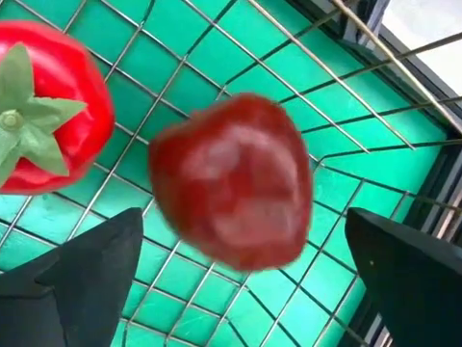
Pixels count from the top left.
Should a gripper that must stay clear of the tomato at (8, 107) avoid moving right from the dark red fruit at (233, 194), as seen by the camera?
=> no
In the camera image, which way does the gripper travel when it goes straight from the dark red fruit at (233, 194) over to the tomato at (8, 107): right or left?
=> left
